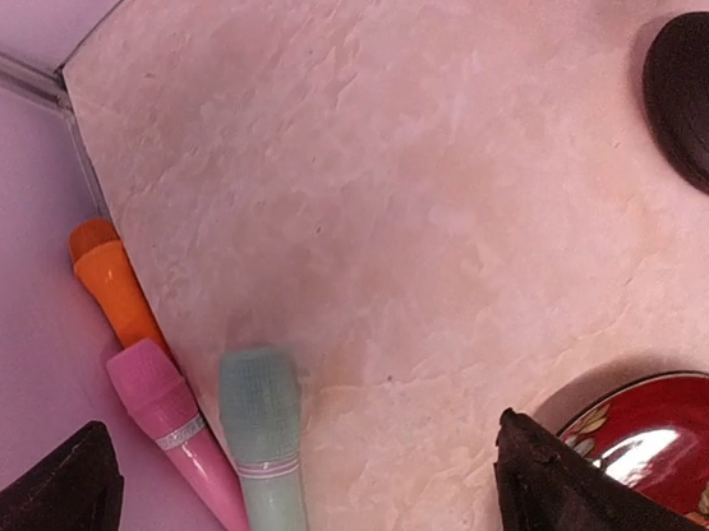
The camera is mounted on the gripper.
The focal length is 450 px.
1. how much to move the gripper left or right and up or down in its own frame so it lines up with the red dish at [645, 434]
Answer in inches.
To line the gripper up with the red dish at [645, 434] in its own frame, it should move 6.7 in to the right and 3.1 in down.
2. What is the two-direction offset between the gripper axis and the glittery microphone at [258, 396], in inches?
To center the glittery microphone at [258, 396] on the tool axis, the gripper moves 0.9 in to the left and 3.7 in down.
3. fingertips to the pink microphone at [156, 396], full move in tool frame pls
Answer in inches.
Using the gripper's own axes, the move from the fingertips to the pink microphone at [156, 396] is 3.6 in to the left, 4.8 in down and 4.8 in forward.
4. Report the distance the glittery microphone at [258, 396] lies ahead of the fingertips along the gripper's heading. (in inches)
4.0 in from the fingertips.
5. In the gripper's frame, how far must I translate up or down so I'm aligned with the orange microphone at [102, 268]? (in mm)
The up/down move of the end effector in its own frame that lines it up with the orange microphone at [102, 268] is 80 mm down.
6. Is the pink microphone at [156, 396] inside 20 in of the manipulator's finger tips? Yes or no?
yes
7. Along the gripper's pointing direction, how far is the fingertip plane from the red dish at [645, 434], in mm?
37 mm in the pointing direction.
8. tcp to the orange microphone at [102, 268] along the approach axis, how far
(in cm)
20.6 cm.
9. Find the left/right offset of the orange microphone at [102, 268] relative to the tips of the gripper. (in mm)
148 mm to the left, more or less.
